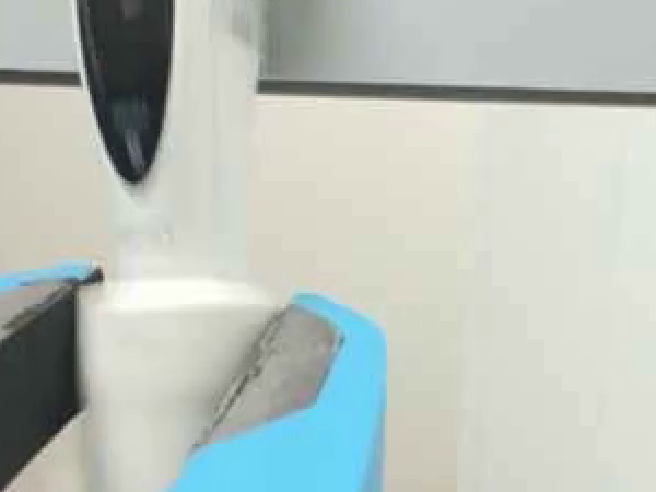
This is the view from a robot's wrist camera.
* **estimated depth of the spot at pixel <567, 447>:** 388 mm
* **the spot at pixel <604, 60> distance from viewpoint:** 195 mm
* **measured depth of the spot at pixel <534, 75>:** 199 mm
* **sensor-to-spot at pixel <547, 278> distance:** 407 mm
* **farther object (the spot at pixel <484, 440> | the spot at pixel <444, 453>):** The spot at pixel <444, 453>
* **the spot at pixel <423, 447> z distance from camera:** 1019 mm
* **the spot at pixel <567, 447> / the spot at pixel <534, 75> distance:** 231 mm
